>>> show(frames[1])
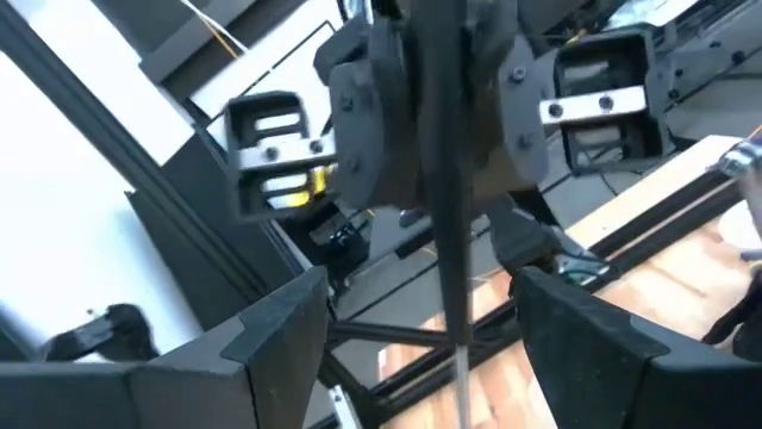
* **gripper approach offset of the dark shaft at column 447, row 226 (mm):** 7
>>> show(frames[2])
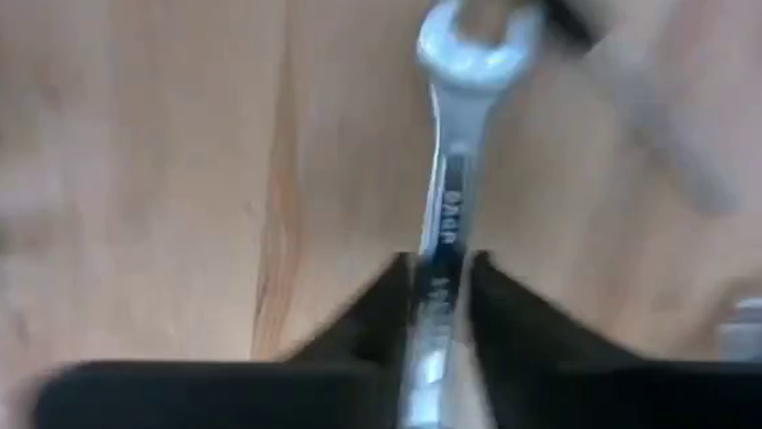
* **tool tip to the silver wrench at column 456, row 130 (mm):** 36
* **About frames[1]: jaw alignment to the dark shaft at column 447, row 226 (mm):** 6 to the right / 13 up
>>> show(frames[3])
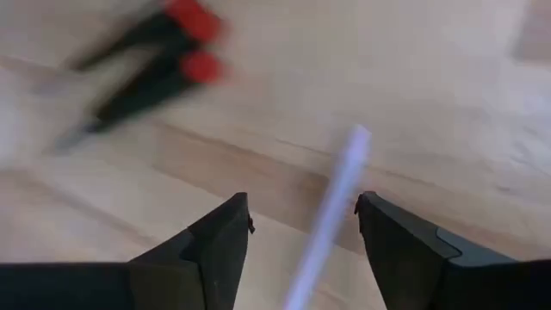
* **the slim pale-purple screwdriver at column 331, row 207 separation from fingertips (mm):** 21
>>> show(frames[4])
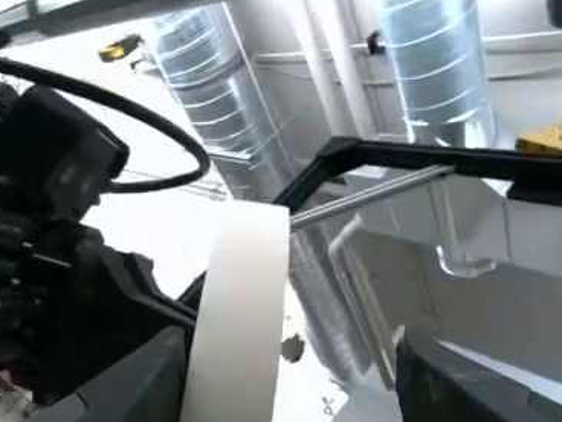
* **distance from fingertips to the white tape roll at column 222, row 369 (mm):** 17
